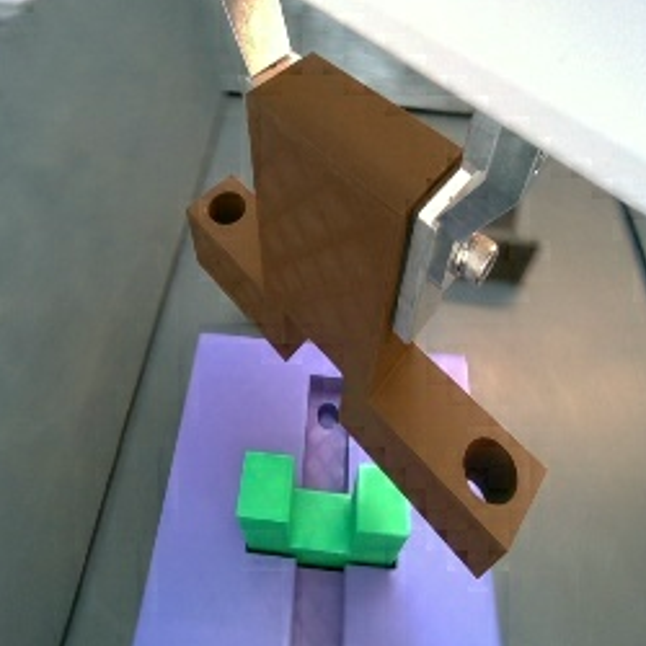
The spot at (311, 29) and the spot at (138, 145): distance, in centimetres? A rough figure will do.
29 centimetres.
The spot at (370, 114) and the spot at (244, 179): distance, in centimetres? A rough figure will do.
42 centimetres.
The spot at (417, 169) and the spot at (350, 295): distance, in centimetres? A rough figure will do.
4 centimetres.
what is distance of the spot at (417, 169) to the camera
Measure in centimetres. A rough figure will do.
12 centimetres.
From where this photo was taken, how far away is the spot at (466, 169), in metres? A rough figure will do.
0.11 metres.
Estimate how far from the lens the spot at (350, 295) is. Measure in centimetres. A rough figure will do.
14 centimetres.
